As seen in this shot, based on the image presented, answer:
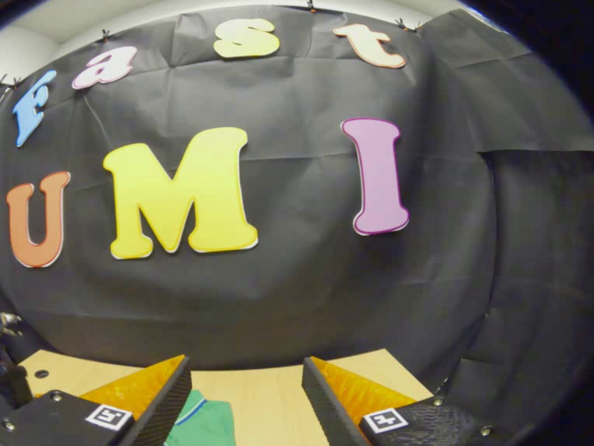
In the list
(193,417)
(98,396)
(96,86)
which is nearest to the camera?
(98,396)

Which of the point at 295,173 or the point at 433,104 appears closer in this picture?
the point at 295,173

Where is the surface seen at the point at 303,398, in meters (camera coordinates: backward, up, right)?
(-0.387, -0.396, 0.034)

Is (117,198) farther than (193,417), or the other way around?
(117,198)

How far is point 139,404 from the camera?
0.06m

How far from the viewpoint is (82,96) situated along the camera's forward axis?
0.45 meters

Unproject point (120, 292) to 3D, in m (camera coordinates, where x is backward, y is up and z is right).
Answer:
(-0.442, -0.172, -0.396)

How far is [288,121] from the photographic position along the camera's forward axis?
555mm

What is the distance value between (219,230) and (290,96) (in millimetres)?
423

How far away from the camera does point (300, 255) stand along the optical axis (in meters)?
0.52

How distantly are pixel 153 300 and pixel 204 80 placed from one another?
646 millimetres

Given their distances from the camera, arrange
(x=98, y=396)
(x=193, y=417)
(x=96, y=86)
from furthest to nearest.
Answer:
(x=96, y=86), (x=193, y=417), (x=98, y=396)

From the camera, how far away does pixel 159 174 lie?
0.49m

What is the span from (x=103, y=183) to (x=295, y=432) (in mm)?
730

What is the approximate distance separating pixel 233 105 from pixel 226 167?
199 millimetres

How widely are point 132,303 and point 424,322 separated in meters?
0.76

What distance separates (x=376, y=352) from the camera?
54.7cm

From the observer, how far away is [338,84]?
58.8 centimetres

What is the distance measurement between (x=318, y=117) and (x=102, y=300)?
0.73m

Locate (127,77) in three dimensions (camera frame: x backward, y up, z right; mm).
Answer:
(-481, 514, -452)

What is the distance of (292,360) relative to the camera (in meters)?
0.53

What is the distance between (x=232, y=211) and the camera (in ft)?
1.65
